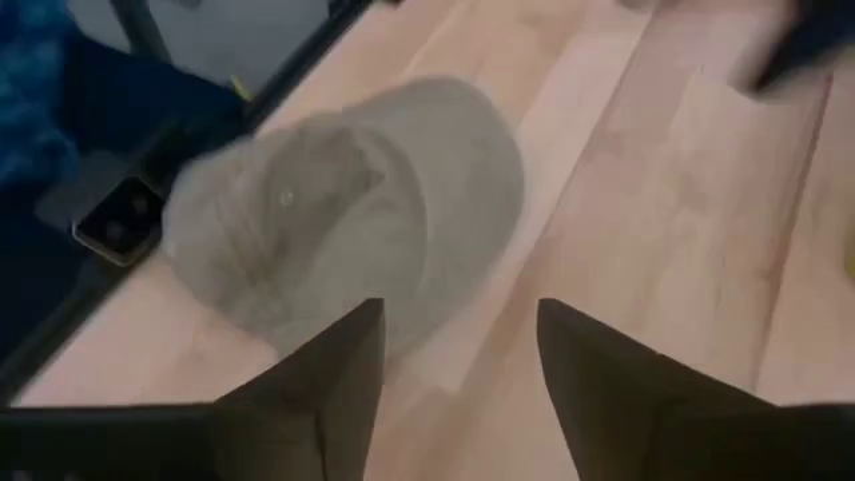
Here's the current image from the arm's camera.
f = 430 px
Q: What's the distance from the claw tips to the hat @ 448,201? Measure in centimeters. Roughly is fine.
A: 12 centimetres
